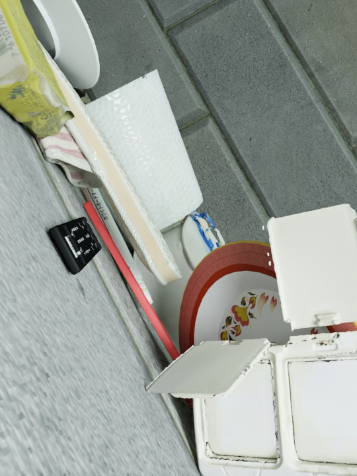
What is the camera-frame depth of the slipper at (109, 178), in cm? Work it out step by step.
Edges: (41, 49), (173, 280)
Real size across the view: about 23.4 cm
Apparent size = sqrt((173 - 41)^2 + (280 - 49)^2) = 266 px
Focal length: about 610 px
Distance = focal length * real size / apparent size = 610 * 23.4 / 266 = 53.7 cm
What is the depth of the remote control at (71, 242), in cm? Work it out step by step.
Edges: (56, 225), (81, 270)
Real size across the view: about 3.5 cm
Apparent size = sqrt((81 - 56)^2 + (270 - 225)^2) = 51 px
Distance = focal length * real size / apparent size = 610 * 3.5 / 51 = 41.9 cm
